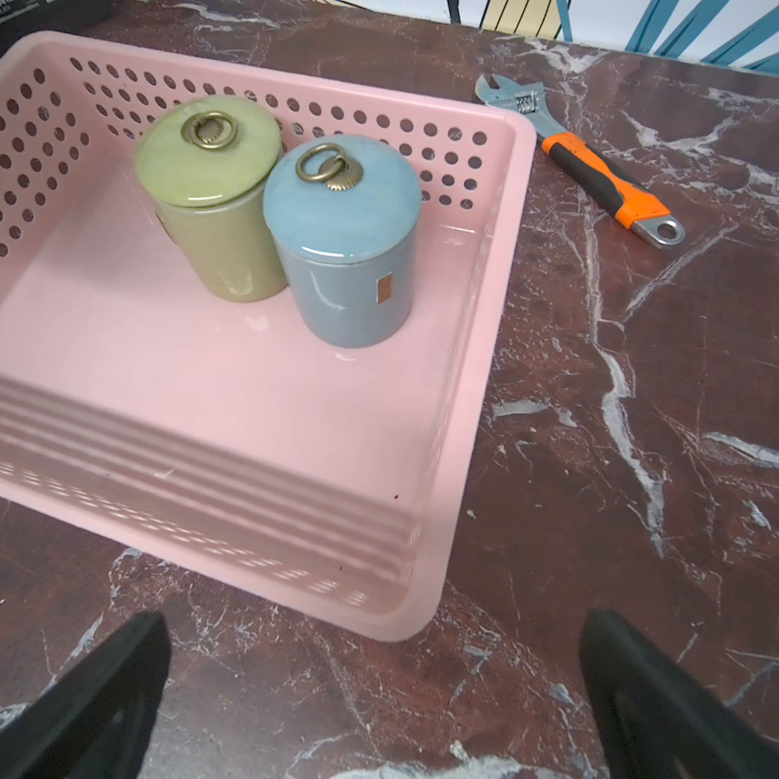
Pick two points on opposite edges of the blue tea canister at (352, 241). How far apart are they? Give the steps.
Real size ≈ 7.0 cm
Endpoints: (272, 234), (415, 247)
Apparent size = √((415 − 272)² + (247 − 234)²) = 144 px
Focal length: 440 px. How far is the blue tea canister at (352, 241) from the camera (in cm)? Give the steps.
Depth = focal length × real size / apparent size = 440 × 7.0 / 144 = 21.4 cm
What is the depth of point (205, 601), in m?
0.23
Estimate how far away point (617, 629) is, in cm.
8.4
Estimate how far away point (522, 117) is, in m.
0.24
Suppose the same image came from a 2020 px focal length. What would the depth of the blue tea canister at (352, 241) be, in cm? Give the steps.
Depth = focal length × real size / apparent size = 2020 × 7.0 / 144 = 98.2 cm
